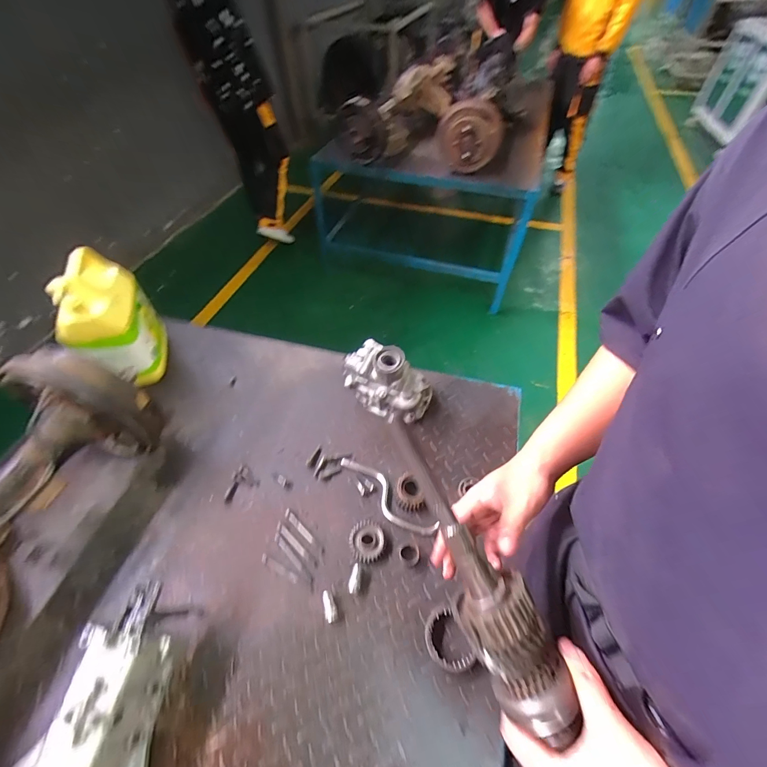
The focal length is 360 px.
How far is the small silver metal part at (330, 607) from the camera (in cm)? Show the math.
Opposite edges: (327, 589), (333, 623)
Actual size ~ 5.8 cm
Apparent size = sqrt((333 - 327)**2 + (623 - 589)**2) = 35 px
Distance from the camera = focal length * actual size / apparent size = 360 * 5.8 / 35 = 59.7 cm
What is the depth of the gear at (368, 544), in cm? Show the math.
Opposite edges: (368, 520), (368, 564)
Actual size ~ 8.2 cm
Apparent size = 564 - 520 = 44 px
Distance from the camera = focal length * actual size / apparent size = 360 * 8.2 / 44 = 67.1 cm
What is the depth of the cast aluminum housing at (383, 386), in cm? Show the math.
Opposite edges: (356, 350), (421, 419)
Actual size ~ 21.8 cm
Apparent size = sqrt((421 - 356)**2 + (419 - 350)**2) = 95 px
Distance from the camera = focal length * actual size / apparent size = 360 * 21.8 / 95 = 82.6 cm
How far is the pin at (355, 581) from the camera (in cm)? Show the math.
Opposite edges: (356, 563), (353, 595)
Actual size ~ 5.7 cm
Apparent size = sqrt((356 - 353)**2 + (595 - 563)**2) = 32 px
Distance from the camera = focal length * actual size / apparent size = 360 * 5.7 / 32 = 64.1 cm
